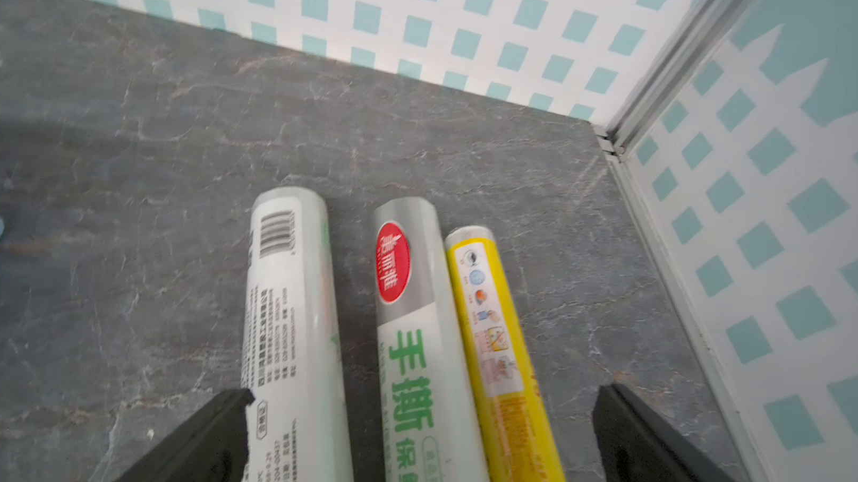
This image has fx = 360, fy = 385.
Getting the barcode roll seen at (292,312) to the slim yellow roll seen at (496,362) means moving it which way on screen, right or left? Right
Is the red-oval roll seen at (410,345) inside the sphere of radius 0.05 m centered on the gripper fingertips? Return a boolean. False
